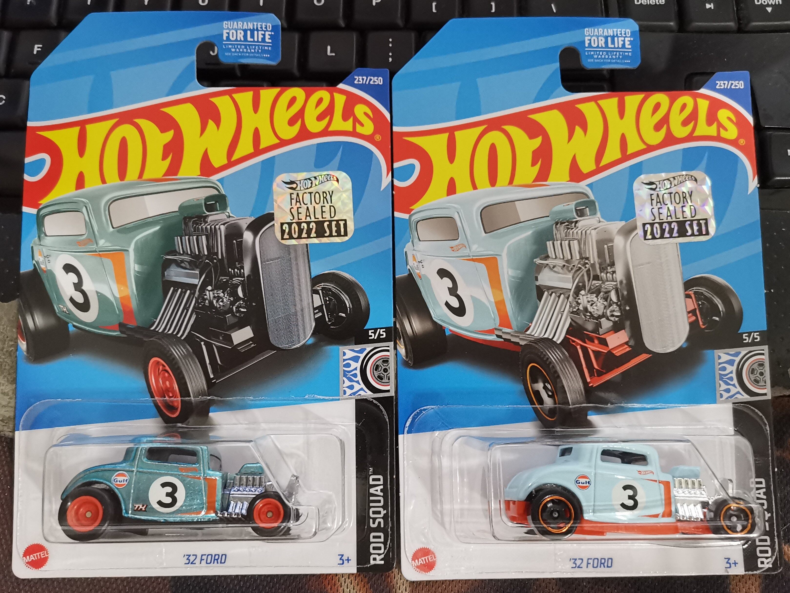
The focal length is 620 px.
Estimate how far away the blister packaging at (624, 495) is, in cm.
16.0
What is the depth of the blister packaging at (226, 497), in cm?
15.9
